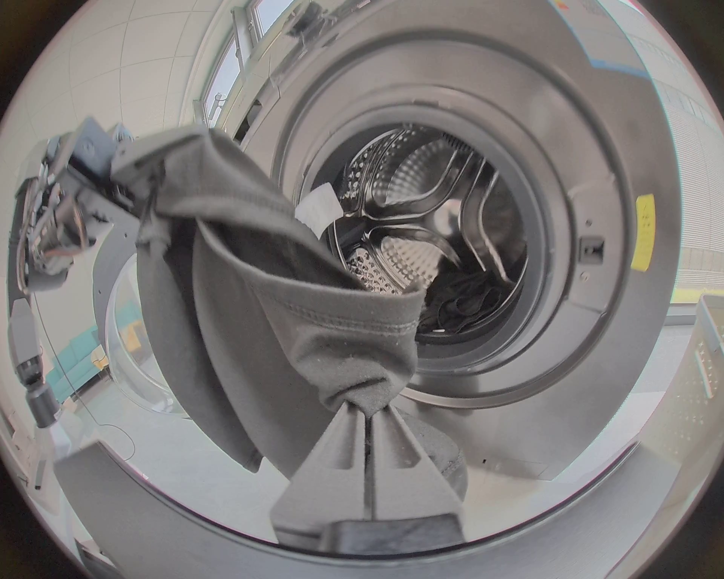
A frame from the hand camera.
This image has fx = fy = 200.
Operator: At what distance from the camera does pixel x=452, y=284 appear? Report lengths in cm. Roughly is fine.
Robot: 37 cm
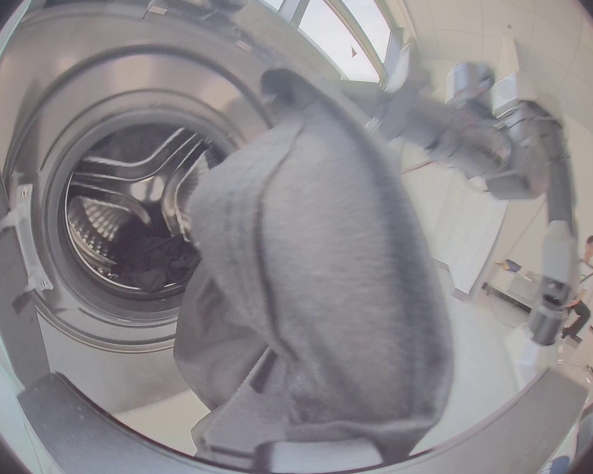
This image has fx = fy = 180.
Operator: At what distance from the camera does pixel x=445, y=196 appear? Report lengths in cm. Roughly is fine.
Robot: 174 cm
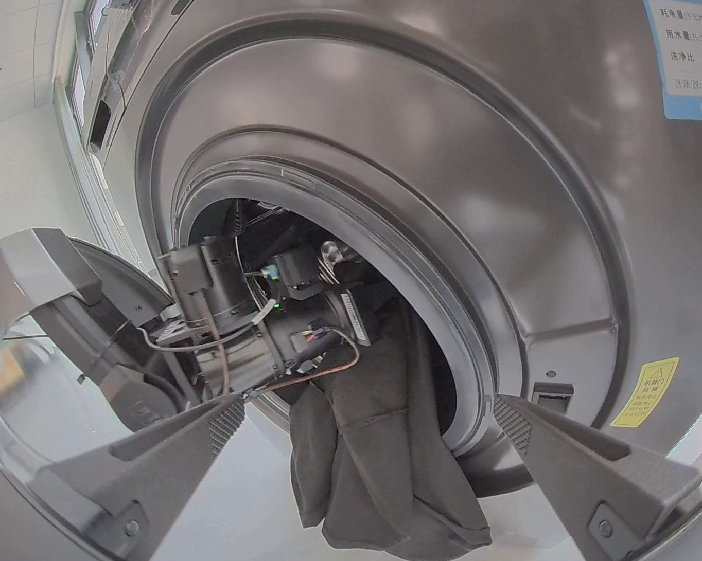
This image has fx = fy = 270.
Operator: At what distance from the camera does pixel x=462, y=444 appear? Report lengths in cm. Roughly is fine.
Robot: 18 cm
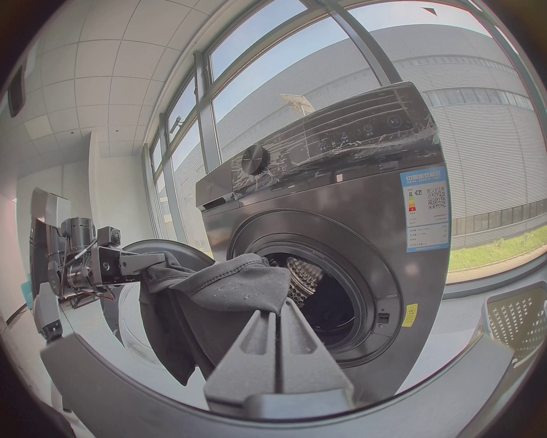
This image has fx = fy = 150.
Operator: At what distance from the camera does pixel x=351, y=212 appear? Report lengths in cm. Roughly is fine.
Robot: 20 cm
